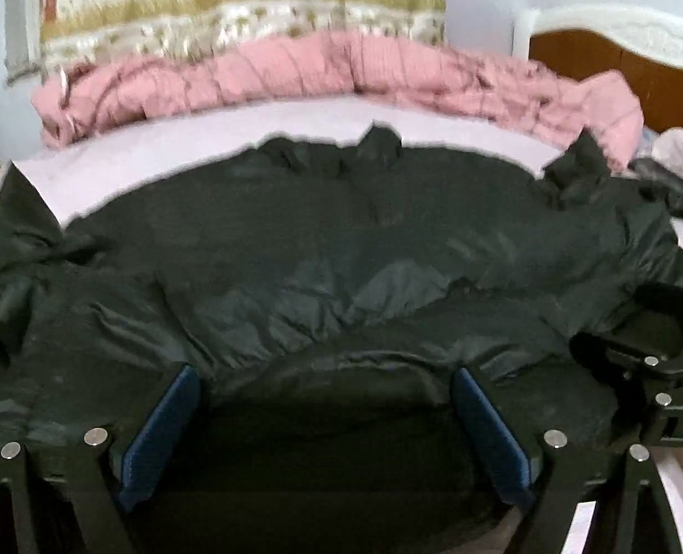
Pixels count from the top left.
Depth reading at the point at 80,235? Measure in cm. Round it. Reply in plain English. -> 21cm from the camera.
Can you tell how far the point at 520,195 is from the camera? Measure in cm. Round it. Reply in plain English. -> Somewhere near 32cm.
Depth of the point at 415,37 from the viewer? Measure in cm. Round it. Reply in plain English. -> About 104cm.
I want to know how far the bed at 234,129 is from the camera. Measure in cm. Round it. Reply in plain English. -> The bed at 234,129 sits about 58cm away.
Report the depth value at the point at 307,128. Measure in cm. Round it. Reply in plain English. -> 57cm or so.
